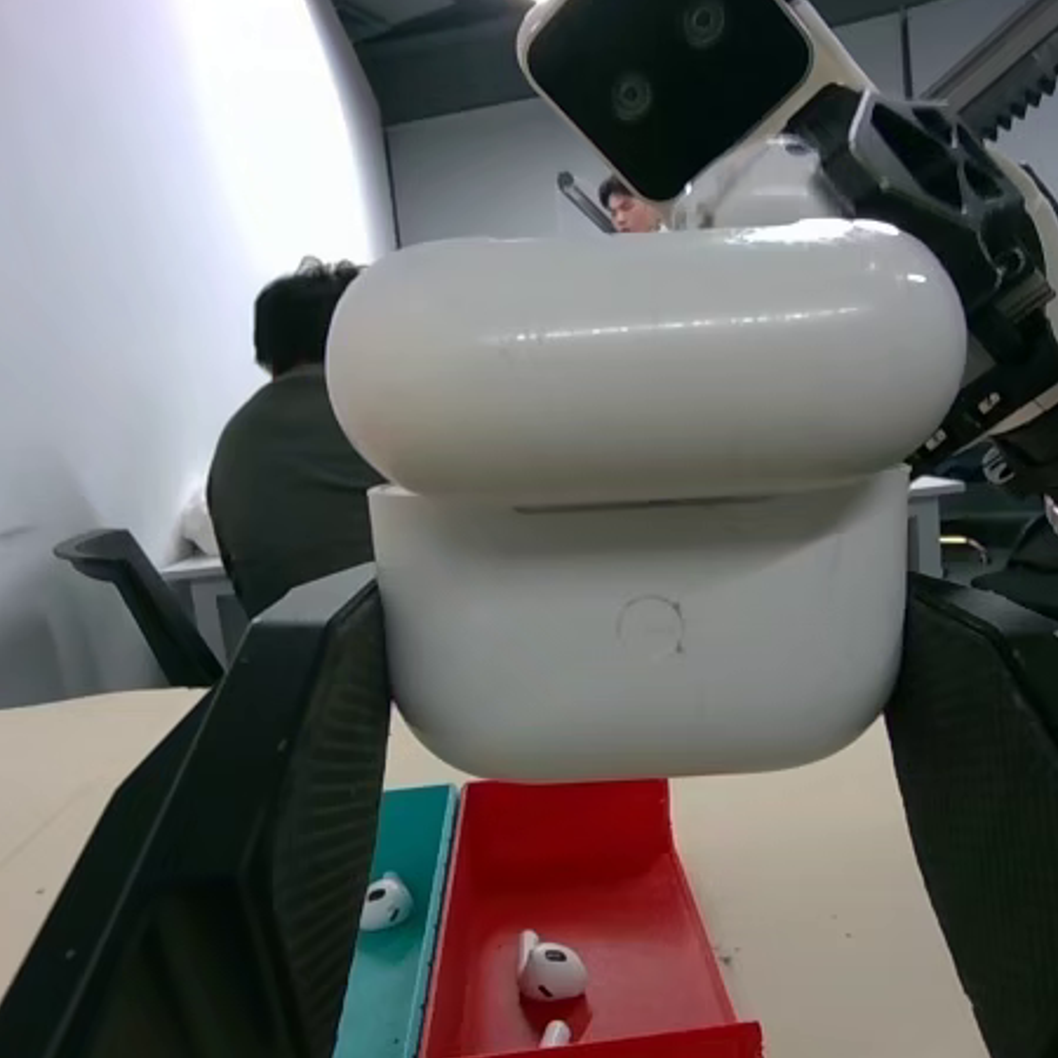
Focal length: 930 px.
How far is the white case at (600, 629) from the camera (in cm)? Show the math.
True size ≈ 5.0 cm
Edge pixels: (388, 637), (900, 618)
Size in the image = √((900 − 388)² + (637 − 618)²) = 512 px
Distance from the camera = focal length × true size / size in the image = 930 × 5.0 / 512 = 9.1 cm
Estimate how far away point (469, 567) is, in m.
0.09
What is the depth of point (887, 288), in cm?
7.4
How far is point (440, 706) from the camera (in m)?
0.09
